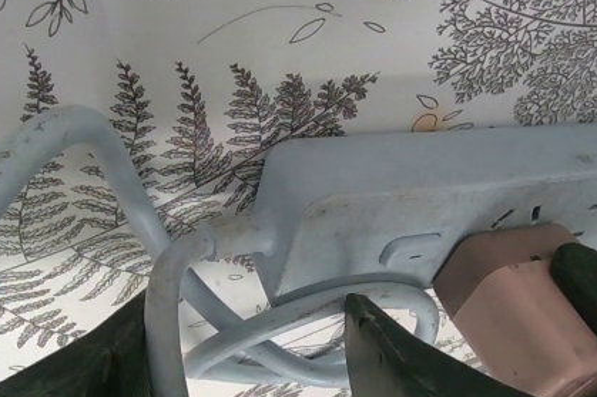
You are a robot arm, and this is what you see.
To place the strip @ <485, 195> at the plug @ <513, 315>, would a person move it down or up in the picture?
down
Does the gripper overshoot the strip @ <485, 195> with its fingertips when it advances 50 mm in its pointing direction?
yes
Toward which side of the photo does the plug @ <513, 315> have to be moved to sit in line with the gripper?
left
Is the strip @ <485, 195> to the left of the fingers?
no
